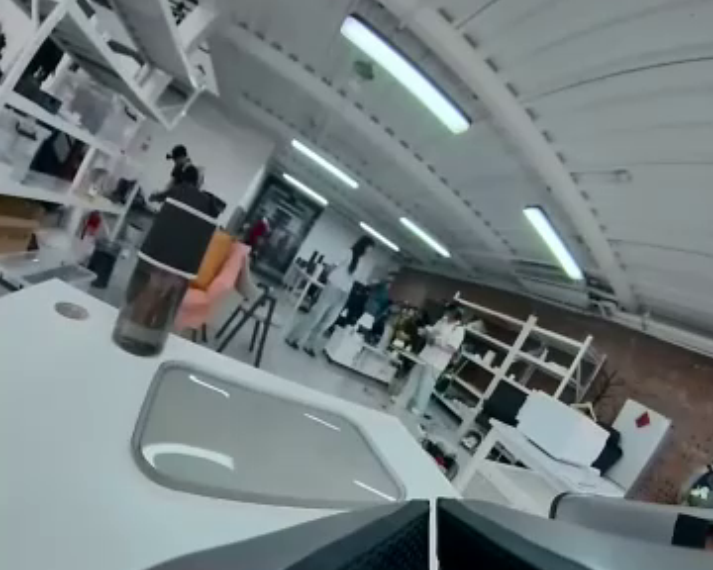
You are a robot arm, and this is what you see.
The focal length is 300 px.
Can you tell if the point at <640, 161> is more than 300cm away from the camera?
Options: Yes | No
No
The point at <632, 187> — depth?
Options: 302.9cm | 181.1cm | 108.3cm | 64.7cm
181.1cm
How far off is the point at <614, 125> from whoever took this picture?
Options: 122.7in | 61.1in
61.1in
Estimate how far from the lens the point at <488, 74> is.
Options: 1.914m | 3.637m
1.914m
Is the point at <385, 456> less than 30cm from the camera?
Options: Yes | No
No
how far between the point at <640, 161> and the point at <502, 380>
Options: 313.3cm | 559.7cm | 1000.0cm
313.3cm
